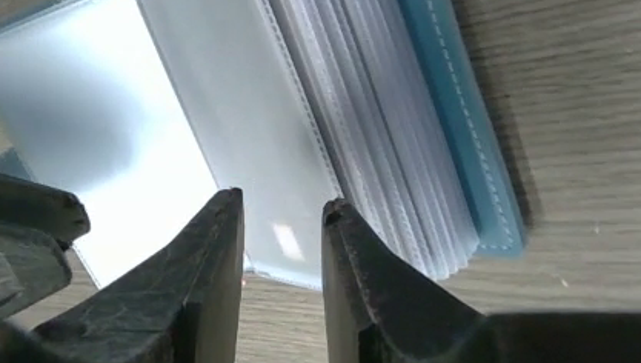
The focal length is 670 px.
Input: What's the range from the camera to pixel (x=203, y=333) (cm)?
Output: 8.6 centimeters
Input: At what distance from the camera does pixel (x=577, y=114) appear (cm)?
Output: 15.1 centimeters
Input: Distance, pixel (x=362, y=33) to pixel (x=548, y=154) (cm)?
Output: 5.3 centimeters
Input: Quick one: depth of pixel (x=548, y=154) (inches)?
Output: 6.3 inches
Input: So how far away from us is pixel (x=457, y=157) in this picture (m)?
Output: 0.164 meters
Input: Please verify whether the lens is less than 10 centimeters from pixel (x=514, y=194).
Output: nope
